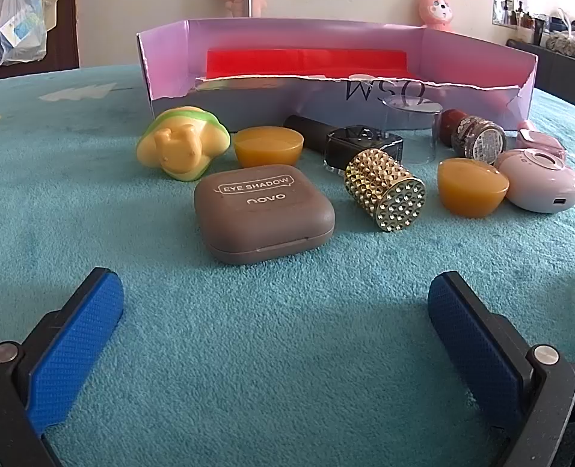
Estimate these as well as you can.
What is the distance between the camera and the spot at [559, 39]?
1. 0.217 m
2. 0.099 m
3. 0.475 m
4. 1.042 m
4. 1.042 m
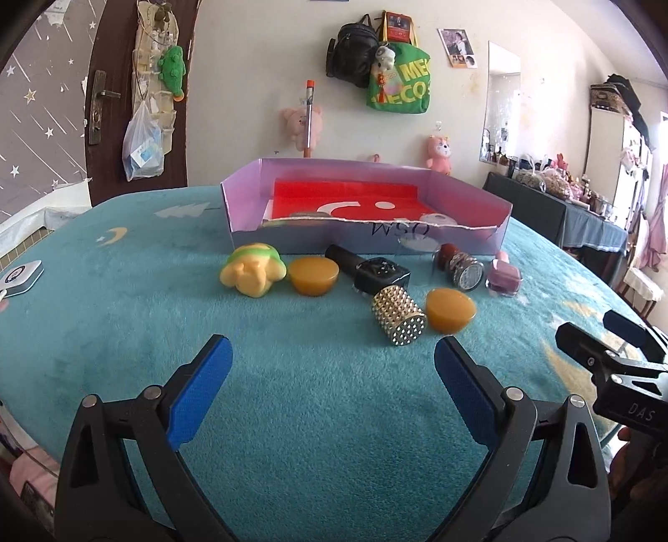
What is the distance between the camera and the spot at [502, 95]?
1. 0.544 m
2. 2.215 m
3. 1.097 m
3. 1.097 m
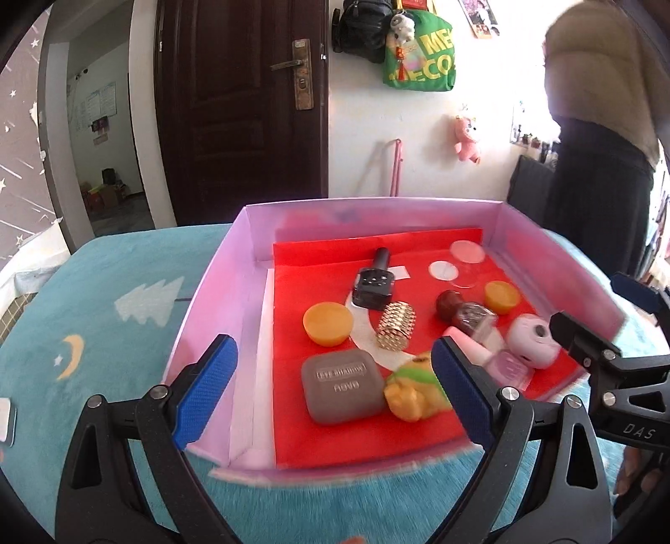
What is the distance between the camera and the spot at [162, 395]?
1. 0.063 m
2. 0.096 m
3. 0.041 m
4. 0.027 m
1. 0.063 m
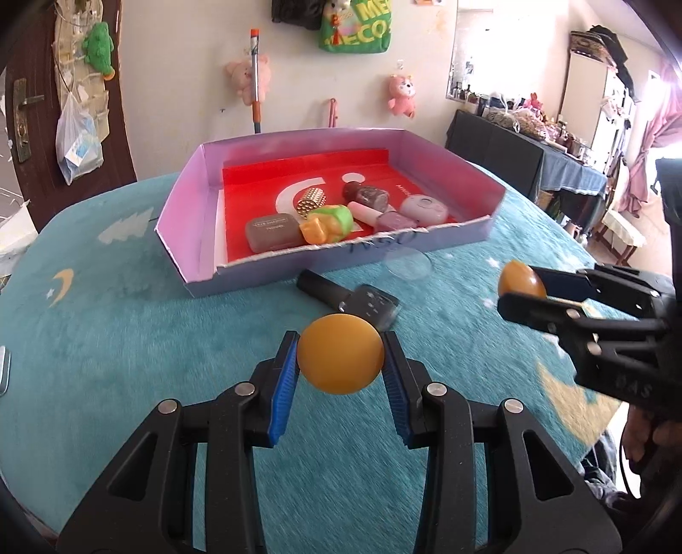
What is the distance between the camera and the spot at [402, 98]?
1. 1.076 m
2. 0.493 m
3. 2.347 m
1. 1.076 m
